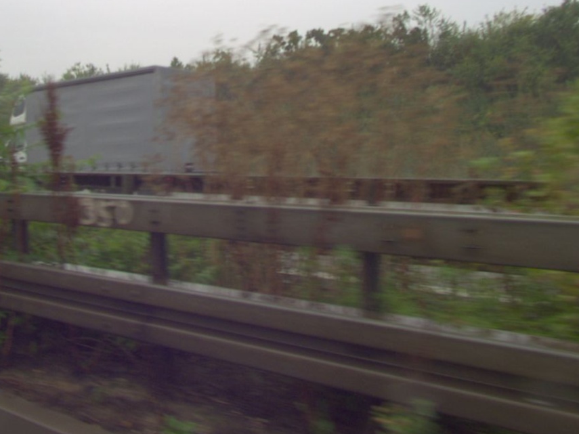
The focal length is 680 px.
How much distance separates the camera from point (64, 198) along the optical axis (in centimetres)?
397

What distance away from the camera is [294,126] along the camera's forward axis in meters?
3.65

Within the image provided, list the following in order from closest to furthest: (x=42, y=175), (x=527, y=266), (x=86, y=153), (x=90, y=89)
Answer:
(x=527, y=266)
(x=42, y=175)
(x=86, y=153)
(x=90, y=89)

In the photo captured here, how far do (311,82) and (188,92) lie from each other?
0.93 meters

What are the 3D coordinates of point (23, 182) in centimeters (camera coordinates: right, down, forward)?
(-189, -23, 459)

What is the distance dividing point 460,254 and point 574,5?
88.4ft

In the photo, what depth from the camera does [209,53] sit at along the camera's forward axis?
4.86 m

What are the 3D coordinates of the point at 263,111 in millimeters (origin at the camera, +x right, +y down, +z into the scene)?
(-178, -682, 4496)

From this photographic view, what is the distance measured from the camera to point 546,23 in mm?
26916

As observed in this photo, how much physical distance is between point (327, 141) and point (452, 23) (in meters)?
27.8

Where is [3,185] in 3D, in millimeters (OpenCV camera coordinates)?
(-2088, -213, 4680)

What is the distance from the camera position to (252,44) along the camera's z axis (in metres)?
4.37

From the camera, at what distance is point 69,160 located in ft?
15.3

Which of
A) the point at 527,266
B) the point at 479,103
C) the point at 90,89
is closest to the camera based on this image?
the point at 527,266

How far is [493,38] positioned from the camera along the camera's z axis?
90.9ft

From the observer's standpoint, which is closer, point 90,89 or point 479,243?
point 479,243

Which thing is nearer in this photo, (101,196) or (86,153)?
(101,196)

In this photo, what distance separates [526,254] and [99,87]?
14858 millimetres

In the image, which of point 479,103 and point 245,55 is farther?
point 479,103

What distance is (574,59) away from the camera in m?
26.7

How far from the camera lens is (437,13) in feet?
97.3

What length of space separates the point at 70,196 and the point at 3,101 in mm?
1900

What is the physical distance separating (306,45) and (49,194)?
72.0 inches
